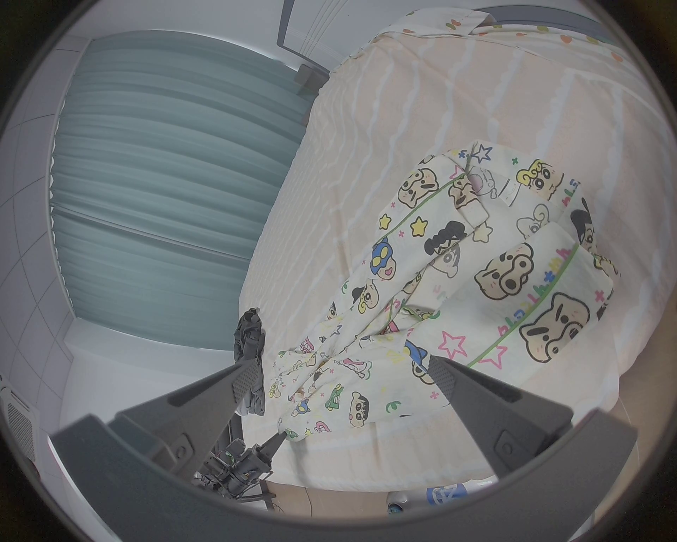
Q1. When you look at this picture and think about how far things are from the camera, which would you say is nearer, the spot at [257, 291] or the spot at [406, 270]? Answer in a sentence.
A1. Of the spot at [257, 291] and the spot at [406, 270], the lower depth value goes to the spot at [406, 270].

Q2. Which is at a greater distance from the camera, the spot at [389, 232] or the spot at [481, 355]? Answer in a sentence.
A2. As for the spot at [389, 232] and the spot at [481, 355], the farther away is the spot at [389, 232].

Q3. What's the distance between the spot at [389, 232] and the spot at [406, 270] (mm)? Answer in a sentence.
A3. The segment joining the spot at [389, 232] and the spot at [406, 270] has a length of 54 mm.

